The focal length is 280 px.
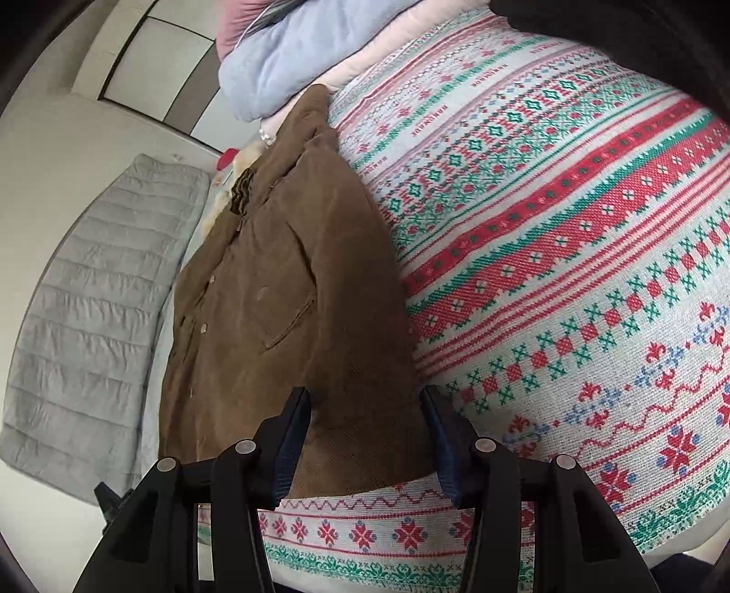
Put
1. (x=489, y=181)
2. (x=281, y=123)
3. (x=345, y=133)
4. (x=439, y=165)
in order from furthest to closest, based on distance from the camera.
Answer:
(x=281, y=123) → (x=345, y=133) → (x=439, y=165) → (x=489, y=181)

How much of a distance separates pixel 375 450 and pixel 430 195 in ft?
0.511

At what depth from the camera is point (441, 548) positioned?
0.088m

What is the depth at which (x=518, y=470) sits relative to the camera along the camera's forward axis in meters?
0.061

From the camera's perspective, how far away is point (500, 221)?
0.129 metres

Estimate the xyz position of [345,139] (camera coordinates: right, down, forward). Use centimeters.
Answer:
(-2.7, -22.7, 31.1)

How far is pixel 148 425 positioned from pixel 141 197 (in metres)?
1.141

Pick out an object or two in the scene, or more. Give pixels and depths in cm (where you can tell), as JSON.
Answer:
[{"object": "red-and-green patterned blanket", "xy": [570, 273], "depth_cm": 9.5}, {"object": "jacket", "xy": [273, 297], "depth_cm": 22.2}, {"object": "grey quilted cover", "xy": [91, 297]}]

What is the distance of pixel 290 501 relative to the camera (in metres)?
0.160

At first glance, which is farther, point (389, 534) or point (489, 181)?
point (489, 181)

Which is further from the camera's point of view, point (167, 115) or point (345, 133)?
point (167, 115)

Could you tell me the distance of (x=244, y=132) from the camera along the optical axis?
179.1 cm

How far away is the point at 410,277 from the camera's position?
160 mm

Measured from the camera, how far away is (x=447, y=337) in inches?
5.16

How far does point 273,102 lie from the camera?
0.447 m

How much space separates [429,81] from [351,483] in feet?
1.170

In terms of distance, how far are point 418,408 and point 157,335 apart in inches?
40.36

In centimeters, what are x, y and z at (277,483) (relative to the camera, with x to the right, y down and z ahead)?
(-2.6, 4.9, 6.8)
